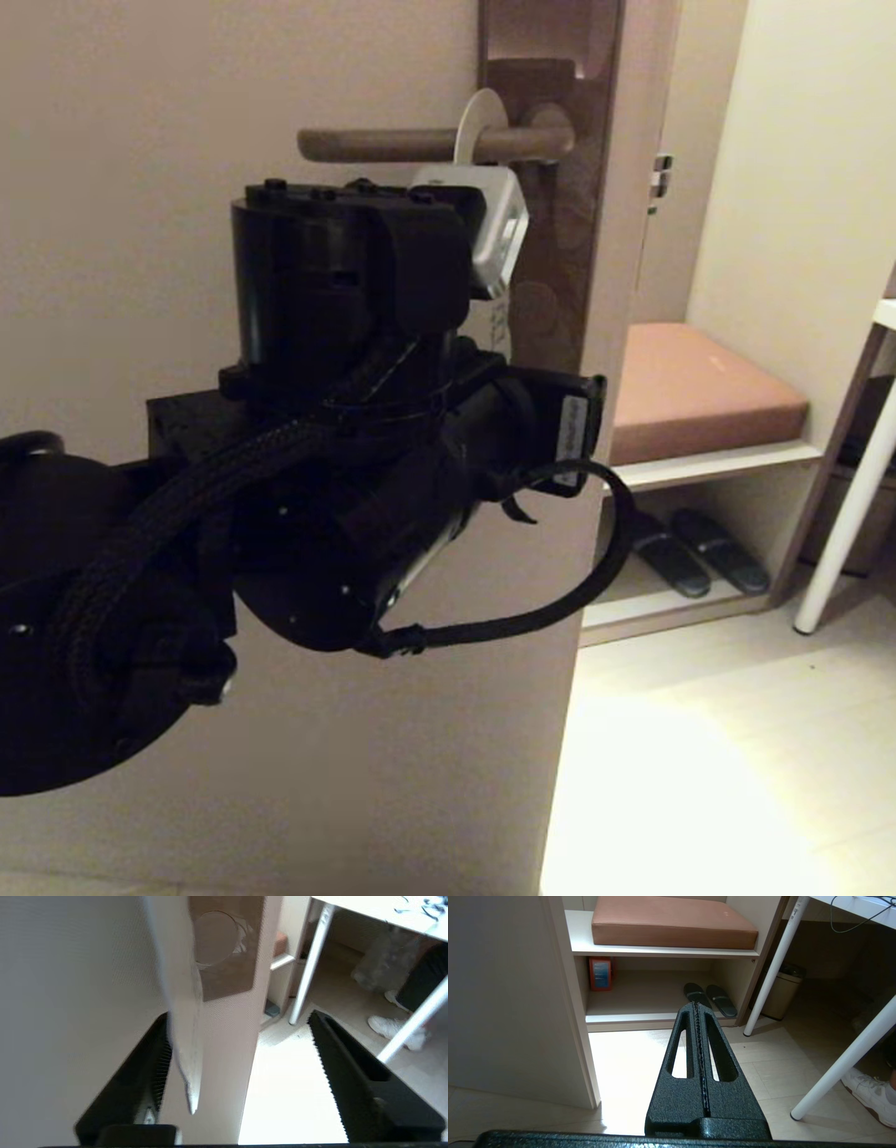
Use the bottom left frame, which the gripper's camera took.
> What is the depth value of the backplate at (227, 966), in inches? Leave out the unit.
6.7
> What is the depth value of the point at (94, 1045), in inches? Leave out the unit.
7.3
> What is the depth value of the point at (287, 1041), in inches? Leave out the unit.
49.3
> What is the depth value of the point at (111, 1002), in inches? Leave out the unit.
6.6
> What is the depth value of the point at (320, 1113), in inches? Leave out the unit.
39.4
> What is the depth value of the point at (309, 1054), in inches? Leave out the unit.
47.1
